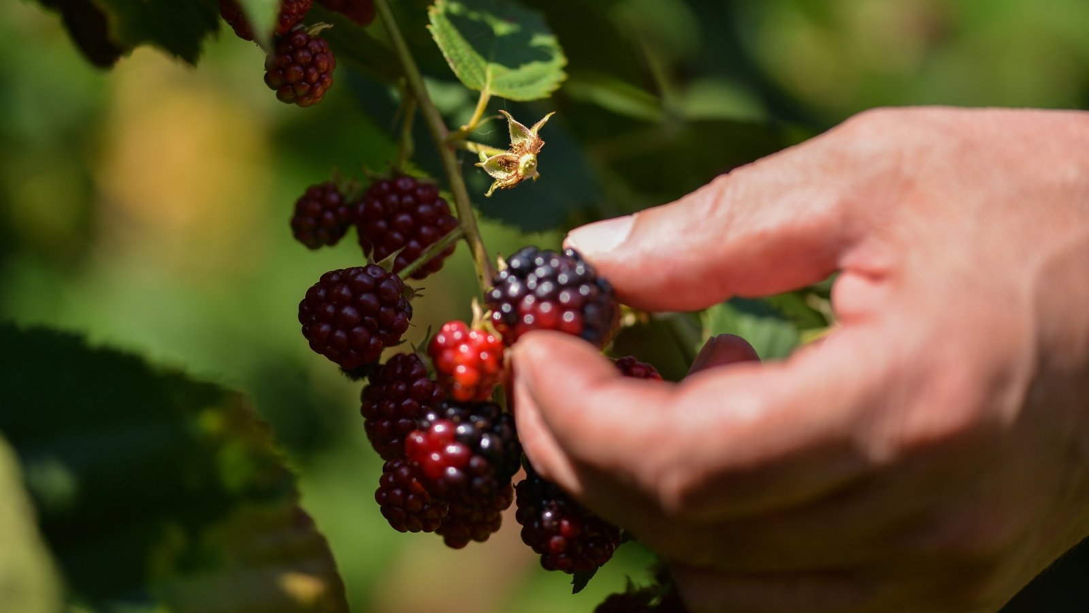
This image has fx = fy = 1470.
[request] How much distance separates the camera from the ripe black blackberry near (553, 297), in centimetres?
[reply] 23.7 cm
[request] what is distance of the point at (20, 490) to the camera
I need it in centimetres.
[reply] 25.6 cm
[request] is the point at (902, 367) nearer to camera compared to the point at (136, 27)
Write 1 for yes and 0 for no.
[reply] 1
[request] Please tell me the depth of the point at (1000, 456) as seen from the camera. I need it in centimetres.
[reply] 22.6 cm
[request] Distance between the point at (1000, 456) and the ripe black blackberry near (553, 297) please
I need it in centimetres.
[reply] 7.4 cm
